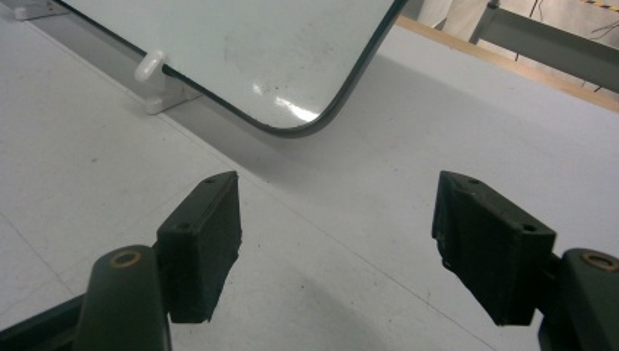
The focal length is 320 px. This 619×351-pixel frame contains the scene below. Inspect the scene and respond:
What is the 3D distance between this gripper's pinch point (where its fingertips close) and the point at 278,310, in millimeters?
61

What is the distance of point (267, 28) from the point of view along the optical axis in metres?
0.178

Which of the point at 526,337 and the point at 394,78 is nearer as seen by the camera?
the point at 526,337

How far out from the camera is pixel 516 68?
1.312 ft

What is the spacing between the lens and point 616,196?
0.226m

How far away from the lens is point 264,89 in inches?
6.78

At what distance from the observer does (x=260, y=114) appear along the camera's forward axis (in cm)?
17.1

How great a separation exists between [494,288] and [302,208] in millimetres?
112

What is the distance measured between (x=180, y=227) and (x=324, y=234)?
0.106 metres

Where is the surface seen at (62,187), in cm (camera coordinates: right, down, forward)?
(-12.6, 0.7, 16.1)

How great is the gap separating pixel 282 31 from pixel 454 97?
0.183 m

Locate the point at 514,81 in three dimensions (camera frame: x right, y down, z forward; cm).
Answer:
(21.1, -9.6, 32.3)

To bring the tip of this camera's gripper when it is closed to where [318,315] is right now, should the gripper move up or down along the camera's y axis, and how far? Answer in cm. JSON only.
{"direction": "down", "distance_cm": 5.4}

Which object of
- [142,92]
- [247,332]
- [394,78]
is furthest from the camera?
[394,78]

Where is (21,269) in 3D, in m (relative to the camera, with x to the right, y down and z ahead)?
(-0.120, 0.040, 0.132)

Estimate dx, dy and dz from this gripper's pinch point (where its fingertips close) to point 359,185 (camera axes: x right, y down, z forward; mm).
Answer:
(22, -1, 82)

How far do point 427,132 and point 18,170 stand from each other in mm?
255

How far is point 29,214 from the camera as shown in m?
0.148

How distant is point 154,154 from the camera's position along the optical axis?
185 mm

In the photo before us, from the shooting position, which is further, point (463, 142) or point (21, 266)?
point (463, 142)

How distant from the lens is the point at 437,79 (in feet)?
0.990

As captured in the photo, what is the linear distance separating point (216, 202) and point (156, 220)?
0.094 meters

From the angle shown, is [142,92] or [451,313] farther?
[142,92]

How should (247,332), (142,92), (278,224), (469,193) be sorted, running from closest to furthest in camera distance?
(469,193), (247,332), (278,224), (142,92)

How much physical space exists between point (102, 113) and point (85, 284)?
0.116 meters

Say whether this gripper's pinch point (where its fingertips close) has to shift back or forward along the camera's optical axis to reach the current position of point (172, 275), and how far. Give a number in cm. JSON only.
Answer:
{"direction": "back", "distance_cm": 4.4}

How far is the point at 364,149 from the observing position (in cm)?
21.7
